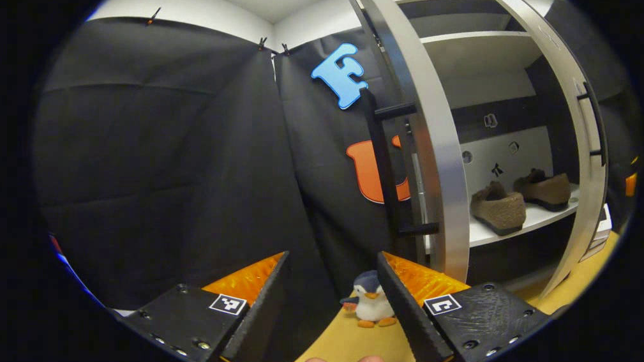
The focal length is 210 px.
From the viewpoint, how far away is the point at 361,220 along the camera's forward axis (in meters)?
0.96

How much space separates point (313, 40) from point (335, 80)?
12.68 inches

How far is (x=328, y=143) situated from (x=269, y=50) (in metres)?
0.65

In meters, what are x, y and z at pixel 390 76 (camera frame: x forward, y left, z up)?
(0.301, -0.119, 0.208)

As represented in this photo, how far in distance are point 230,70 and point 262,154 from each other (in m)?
0.44

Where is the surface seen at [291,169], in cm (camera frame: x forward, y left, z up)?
(92.8, 14.1, 5.8)

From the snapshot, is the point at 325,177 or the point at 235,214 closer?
the point at 235,214

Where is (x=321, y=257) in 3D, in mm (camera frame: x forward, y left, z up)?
(1063, 12, -484)

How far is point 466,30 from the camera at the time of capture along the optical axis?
0.33 m

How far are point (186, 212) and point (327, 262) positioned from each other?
0.79 meters

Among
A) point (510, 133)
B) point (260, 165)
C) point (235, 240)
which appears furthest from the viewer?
point (260, 165)

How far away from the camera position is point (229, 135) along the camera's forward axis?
68.9 centimetres

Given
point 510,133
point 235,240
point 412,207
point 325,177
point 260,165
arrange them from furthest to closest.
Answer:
1. point 325,177
2. point 260,165
3. point 235,240
4. point 510,133
5. point 412,207

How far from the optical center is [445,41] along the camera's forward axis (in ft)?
0.85

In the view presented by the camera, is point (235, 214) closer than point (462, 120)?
No

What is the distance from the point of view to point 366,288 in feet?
1.59

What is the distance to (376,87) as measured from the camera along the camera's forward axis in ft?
2.53

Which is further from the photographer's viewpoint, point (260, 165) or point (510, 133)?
point (260, 165)

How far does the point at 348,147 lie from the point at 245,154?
18.31 inches

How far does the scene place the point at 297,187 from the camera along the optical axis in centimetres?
94.8

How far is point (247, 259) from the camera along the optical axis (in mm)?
692

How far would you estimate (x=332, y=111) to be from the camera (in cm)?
91.4

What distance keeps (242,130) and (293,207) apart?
43.8cm
